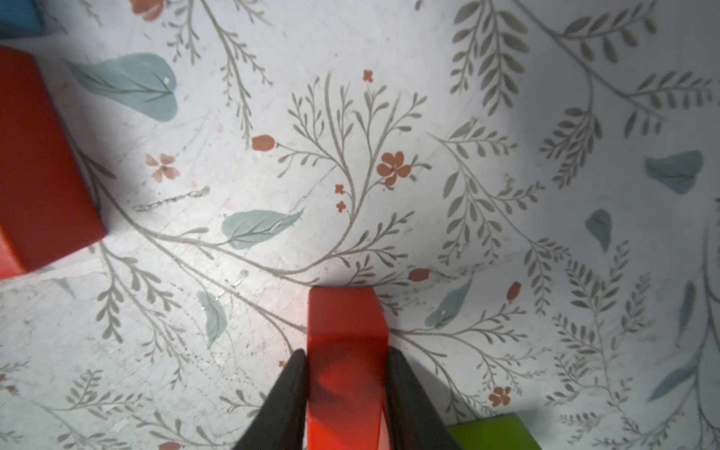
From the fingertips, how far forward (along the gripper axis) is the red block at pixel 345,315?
6mm
